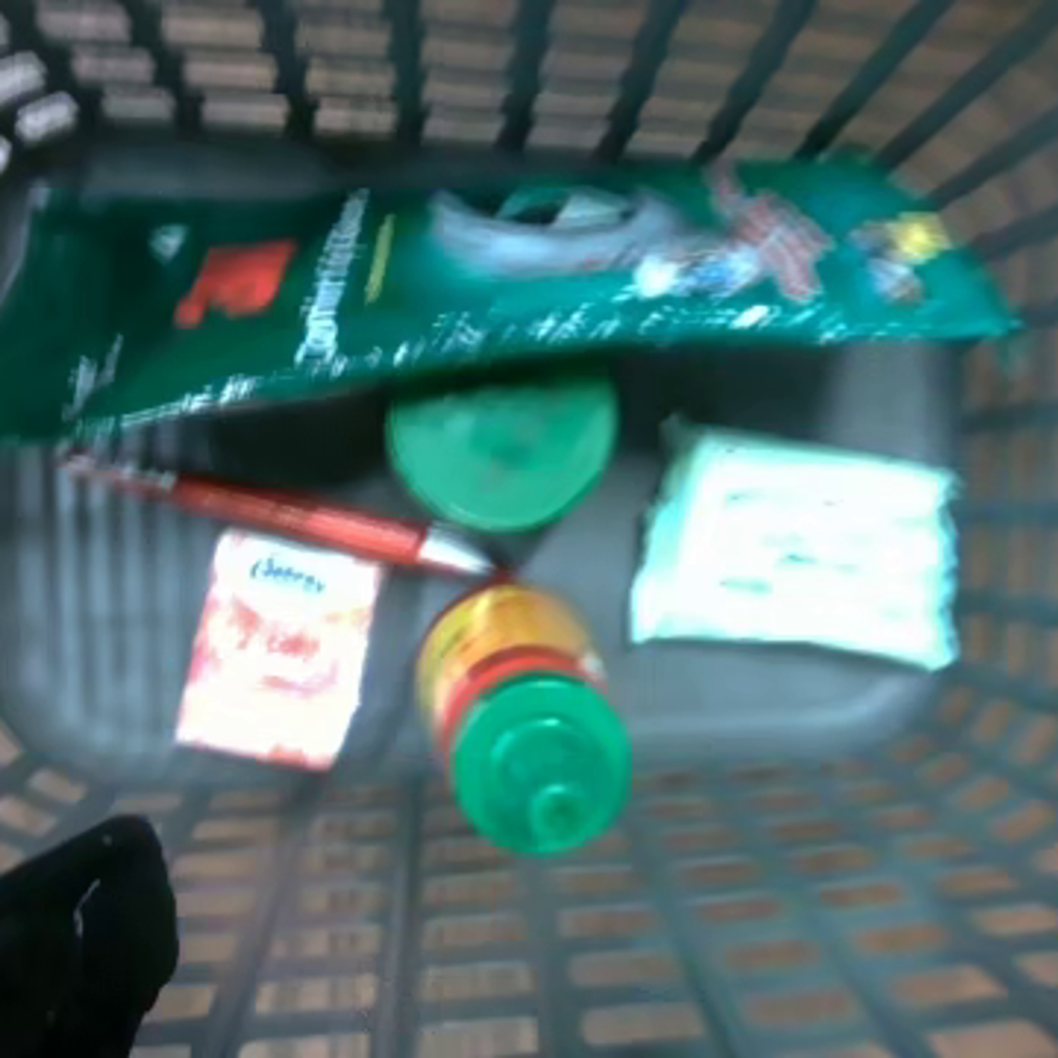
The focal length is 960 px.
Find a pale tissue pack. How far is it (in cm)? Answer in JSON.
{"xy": [797, 533], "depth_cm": 34.9}
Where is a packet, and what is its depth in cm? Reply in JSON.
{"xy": [183, 307], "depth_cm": 27.1}
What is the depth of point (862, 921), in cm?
25.4
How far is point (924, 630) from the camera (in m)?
0.356
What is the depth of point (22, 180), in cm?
31.5
